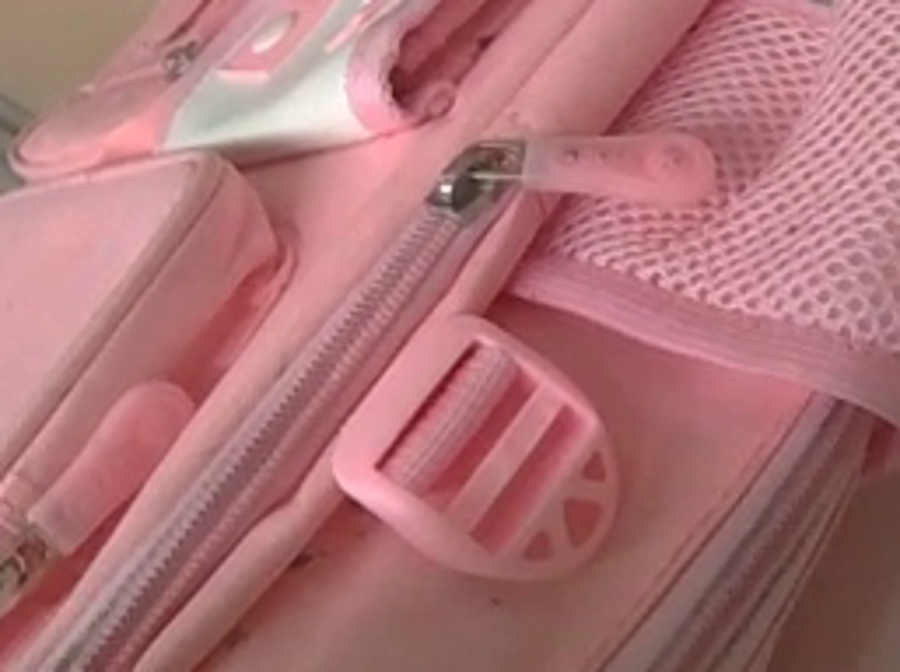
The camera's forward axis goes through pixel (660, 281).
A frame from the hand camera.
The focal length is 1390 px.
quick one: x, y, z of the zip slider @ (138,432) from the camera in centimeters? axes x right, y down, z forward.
(-8.4, 2.4, 22.3)
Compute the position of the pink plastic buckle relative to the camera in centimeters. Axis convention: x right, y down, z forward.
(-2.8, 2.5, 20.8)
